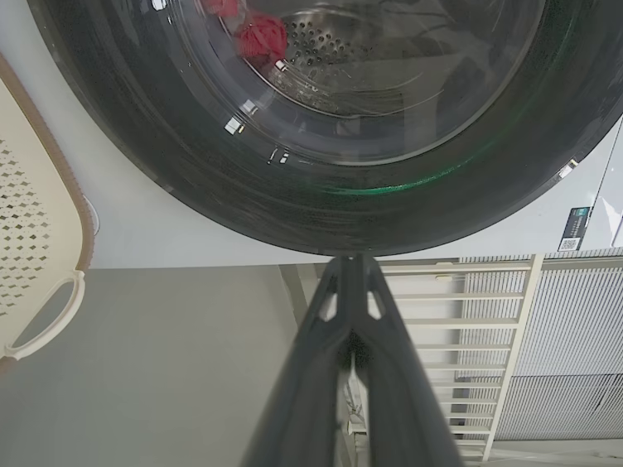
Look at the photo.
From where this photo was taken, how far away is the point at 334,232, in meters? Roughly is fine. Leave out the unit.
0.43
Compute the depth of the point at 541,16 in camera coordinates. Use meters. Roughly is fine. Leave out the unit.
0.30
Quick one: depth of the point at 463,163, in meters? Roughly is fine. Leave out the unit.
0.37
